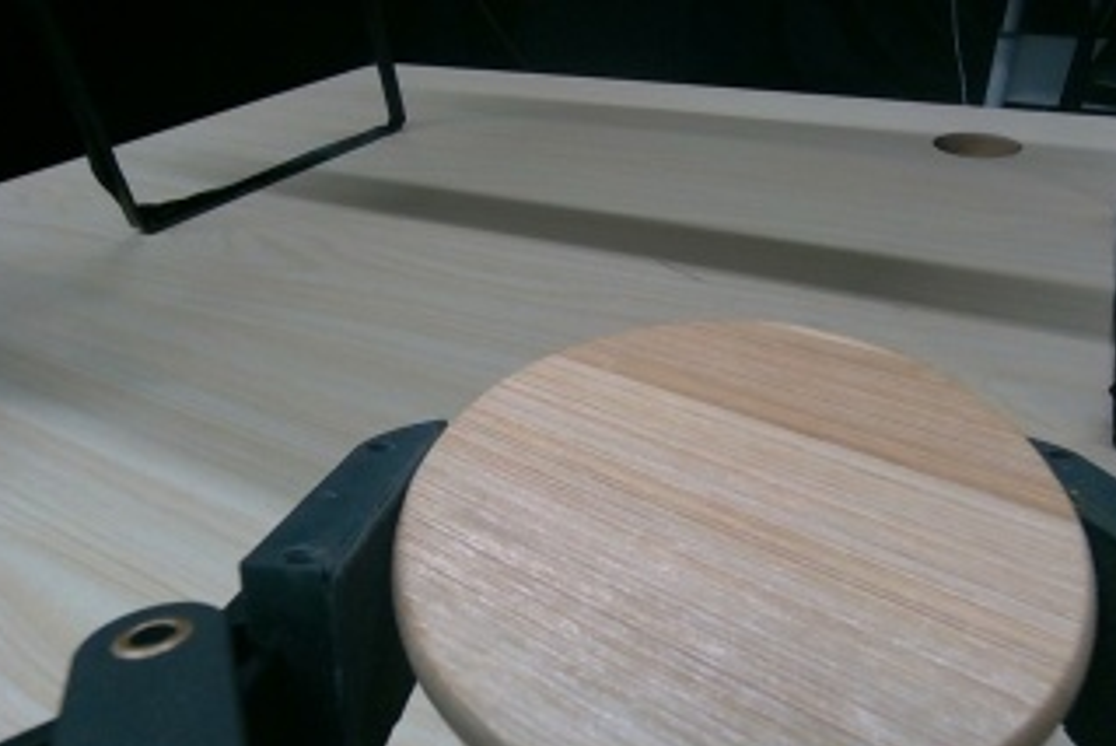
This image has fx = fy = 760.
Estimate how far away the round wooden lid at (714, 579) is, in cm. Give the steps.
True size ≈ 5.5 cm
Edge pixels: (393, 579), (1089, 579)
Size in pixels = 1089 − 393 = 696 px
Distance from the camera = focal length × true size / size in pixels = 760 × 5.5 / 696 = 6.0 cm
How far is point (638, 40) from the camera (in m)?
1.70
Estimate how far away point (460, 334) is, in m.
0.30
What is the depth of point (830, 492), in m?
0.07
